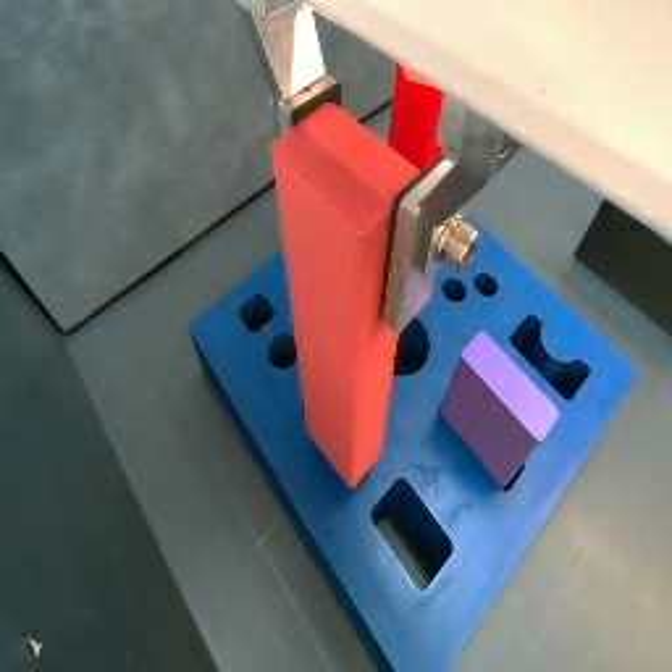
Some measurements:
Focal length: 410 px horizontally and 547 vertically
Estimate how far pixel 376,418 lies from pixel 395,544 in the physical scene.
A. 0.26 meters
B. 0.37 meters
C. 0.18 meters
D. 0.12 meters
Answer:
D
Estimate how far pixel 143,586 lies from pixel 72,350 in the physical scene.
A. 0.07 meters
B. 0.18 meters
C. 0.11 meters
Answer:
B
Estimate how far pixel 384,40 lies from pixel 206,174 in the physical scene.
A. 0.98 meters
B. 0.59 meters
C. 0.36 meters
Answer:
C
